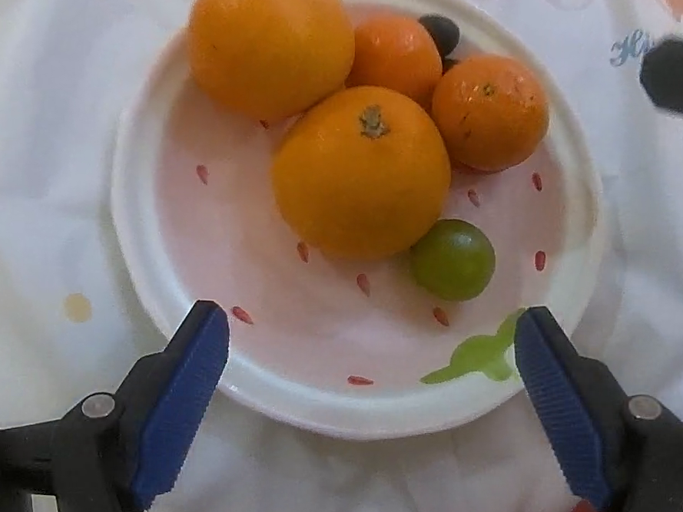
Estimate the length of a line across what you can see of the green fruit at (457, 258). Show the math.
Real size ~ 3.0 cm
Edge pixels: (426, 290), (483, 233)
Size in pixels = sqrt((483 - 426)**2 + (290 - 233)**2) = 81 px
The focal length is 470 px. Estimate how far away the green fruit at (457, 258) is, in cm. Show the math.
Distance = focal length * real size / size in pixels = 470 * 3.0 / 81 = 17.4 cm
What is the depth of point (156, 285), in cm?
14.3
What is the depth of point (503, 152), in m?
0.168
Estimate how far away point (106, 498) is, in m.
0.049
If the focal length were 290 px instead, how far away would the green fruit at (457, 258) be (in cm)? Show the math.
Distance = focal length * real size / size in pixels = 290 * 3.0 / 81 = 10.7 cm
